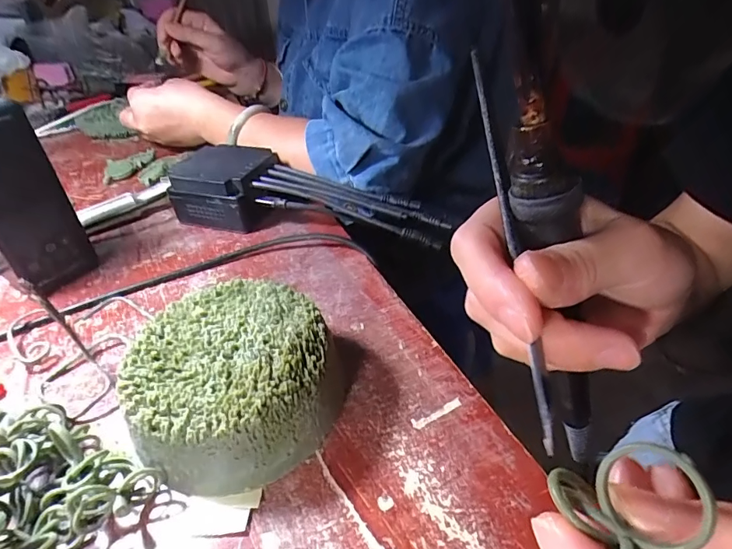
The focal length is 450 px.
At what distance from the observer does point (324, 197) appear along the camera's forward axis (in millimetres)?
377

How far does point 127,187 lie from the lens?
19.09 inches

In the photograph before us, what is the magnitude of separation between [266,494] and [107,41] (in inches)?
34.68

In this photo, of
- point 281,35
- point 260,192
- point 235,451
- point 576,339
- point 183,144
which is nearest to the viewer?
point 576,339

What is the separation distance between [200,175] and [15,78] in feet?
2.177

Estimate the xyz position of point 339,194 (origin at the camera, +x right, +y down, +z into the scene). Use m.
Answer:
(-0.022, -0.068, 0.379)

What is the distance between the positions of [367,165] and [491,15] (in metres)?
0.208

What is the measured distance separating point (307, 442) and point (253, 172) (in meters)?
0.242

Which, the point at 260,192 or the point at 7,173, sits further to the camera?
the point at 260,192

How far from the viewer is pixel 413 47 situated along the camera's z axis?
376 millimetres

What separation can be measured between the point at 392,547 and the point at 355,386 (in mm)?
84

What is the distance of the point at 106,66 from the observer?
0.831m

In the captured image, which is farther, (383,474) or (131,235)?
(131,235)

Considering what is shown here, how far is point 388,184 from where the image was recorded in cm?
39.1

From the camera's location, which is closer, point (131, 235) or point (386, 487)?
point (386, 487)

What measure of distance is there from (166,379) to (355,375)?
0.099 metres

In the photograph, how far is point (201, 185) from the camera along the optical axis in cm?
37.1

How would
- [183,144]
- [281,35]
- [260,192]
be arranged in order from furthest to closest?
[281,35], [183,144], [260,192]

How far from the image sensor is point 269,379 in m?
0.202

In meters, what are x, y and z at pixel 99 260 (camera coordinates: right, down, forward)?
(-0.212, -0.011, 0.355)

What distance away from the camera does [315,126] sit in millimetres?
405

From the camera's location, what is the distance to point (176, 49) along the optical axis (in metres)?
0.552

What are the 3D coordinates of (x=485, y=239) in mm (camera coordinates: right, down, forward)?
(39, -12, 147)
